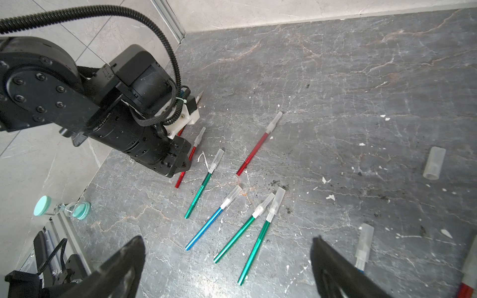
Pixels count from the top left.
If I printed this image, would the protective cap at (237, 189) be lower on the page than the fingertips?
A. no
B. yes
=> A.
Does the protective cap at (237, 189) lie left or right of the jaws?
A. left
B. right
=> B.
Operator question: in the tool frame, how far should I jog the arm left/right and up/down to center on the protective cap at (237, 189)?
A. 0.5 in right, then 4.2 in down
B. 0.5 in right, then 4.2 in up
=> A.
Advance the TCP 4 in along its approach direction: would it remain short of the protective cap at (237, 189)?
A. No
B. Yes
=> B.
